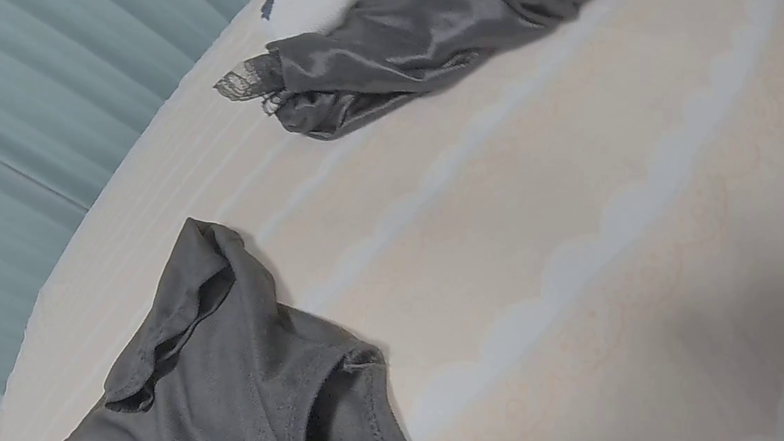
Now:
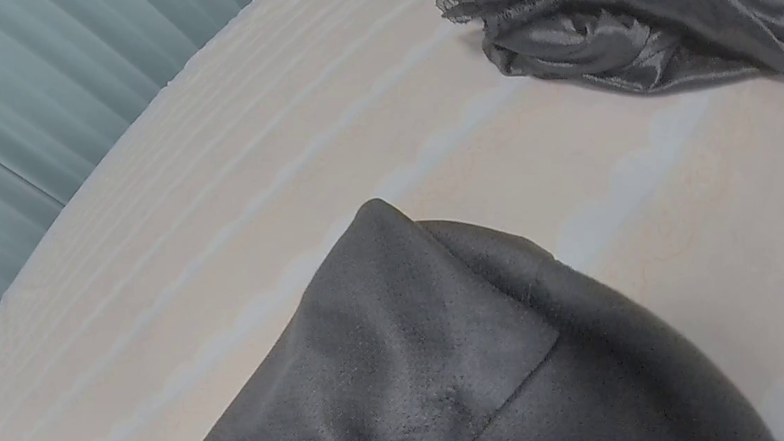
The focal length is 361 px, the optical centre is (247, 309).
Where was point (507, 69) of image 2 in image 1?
[288, 128]
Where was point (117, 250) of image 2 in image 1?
[116, 248]
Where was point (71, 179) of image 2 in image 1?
[92, 186]
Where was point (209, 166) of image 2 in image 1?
[167, 189]
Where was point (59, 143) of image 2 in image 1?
[78, 154]
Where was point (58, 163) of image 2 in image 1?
[79, 172]
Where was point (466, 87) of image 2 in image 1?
[270, 142]
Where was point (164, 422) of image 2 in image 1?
[126, 341]
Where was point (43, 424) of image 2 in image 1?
[69, 366]
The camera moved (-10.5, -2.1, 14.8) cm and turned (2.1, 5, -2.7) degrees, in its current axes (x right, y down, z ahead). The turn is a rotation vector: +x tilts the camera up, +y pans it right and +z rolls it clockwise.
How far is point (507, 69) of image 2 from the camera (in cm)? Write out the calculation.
Same point in image 1: (288, 128)
Lens distortion: too large to triangulate
Estimated depth ≈ 12.5 cm
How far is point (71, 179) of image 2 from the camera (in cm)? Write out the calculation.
Same point in image 1: (92, 186)
Lens distortion: too large to triangulate
Estimated depth ≈ 127.4 cm
